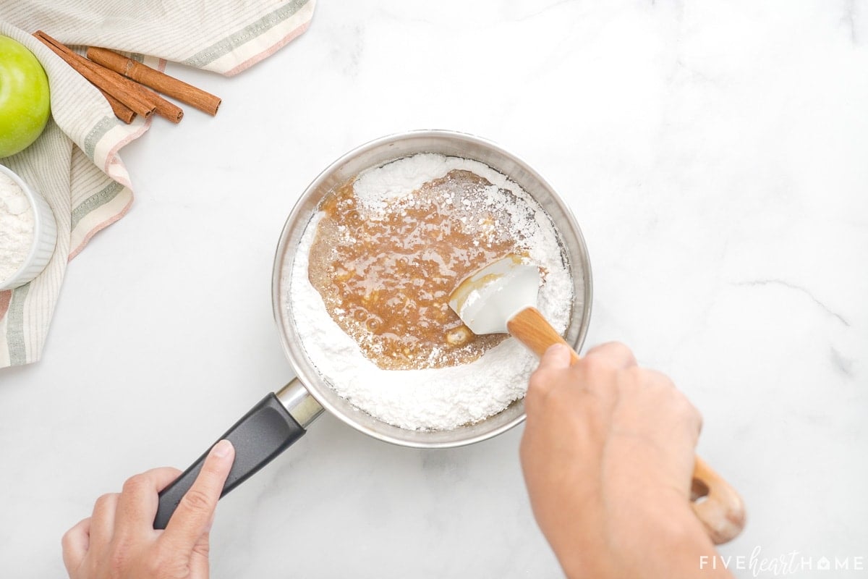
Longest side of the cinnamon stick near (155, 79) — how long? In cm, please. No need to be exact. Return JSON.

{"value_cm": 9}

Tell me the distance between the camera and the cinnamon stick near (155, 79). In cm, please. No need to be exact. Return JSON.

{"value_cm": 53}

how wide is the stainless steel saucepan, more than 37 centimetres? Return JSON.

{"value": false}

So how long's the stainless steel saucepan? In cm, please. No need to be exact. Return JSON.

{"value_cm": 31}

